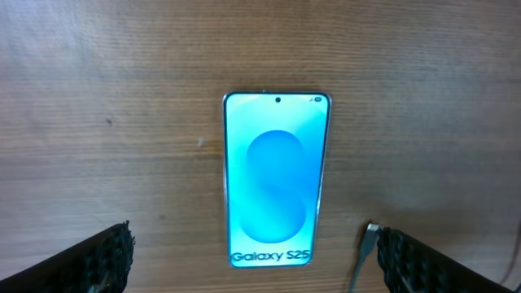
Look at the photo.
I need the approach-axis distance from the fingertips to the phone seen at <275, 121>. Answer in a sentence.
Along the tool axis, the phone seen at <275, 121> sits beyond the tool tip by 0.096 meters.
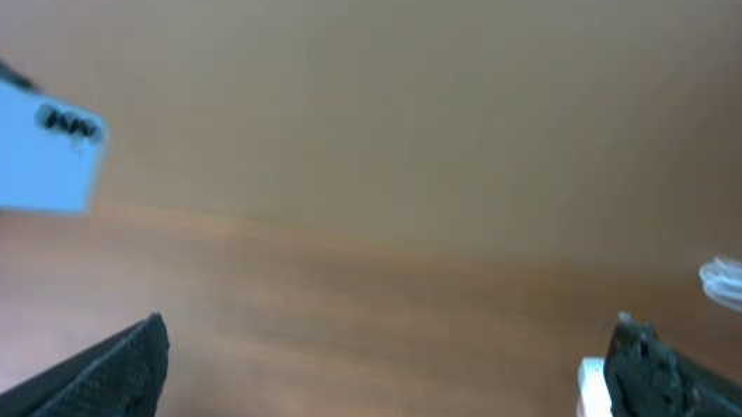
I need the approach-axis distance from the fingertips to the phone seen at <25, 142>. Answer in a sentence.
Along the tool axis, the phone seen at <25, 142> sits beyond the tool tip by 0.171 meters.
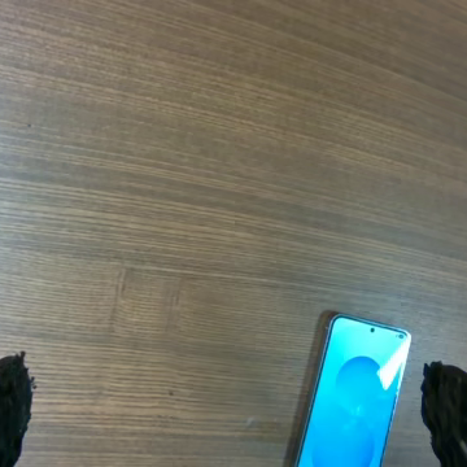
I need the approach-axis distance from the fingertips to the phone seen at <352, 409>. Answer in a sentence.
Along the tool axis, the phone seen at <352, 409> sits beyond the tool tip by 0.151 meters.
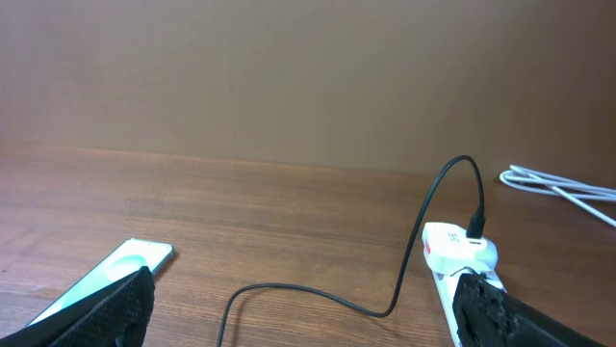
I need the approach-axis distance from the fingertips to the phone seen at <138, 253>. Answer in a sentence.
Along the tool axis, the phone seen at <138, 253> sits beyond the tool tip by 0.225 meters.
